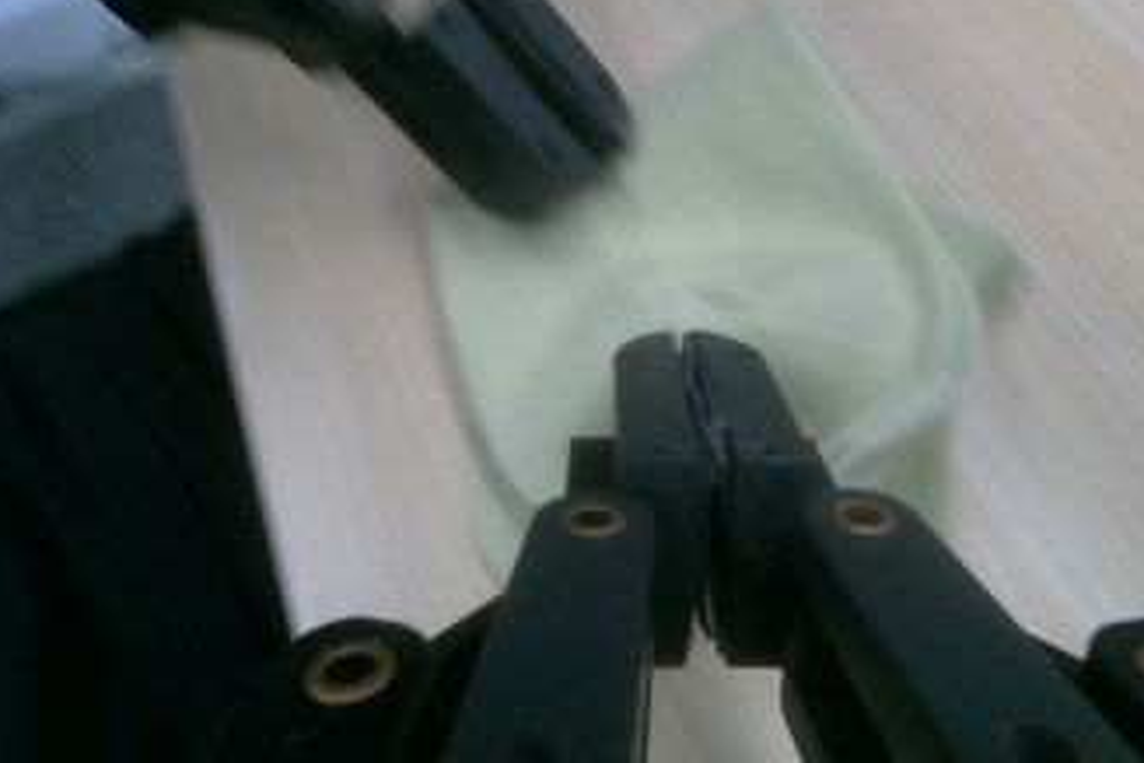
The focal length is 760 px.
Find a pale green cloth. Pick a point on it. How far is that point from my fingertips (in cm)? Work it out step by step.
Where the fingertips would meet: pixel (671, 387), depth ≈ 11.2 cm
Pale green cloth: pixel (753, 236), depth ≈ 14.4 cm
Ahead = object depth − fingertip depth = 14.4 − 11.2 = 3.2 cm
Right of the fingertips ≈ 1.8 cm
Down from the fingertips ≈ -2.7 cm
Total distance = √(ahead² + right² + down²) = √(3.2² + 1.8² + (-2.7)²) = 4.6 cm
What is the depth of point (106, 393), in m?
0.26
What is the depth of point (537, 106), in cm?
12.8
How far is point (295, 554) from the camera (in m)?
0.13
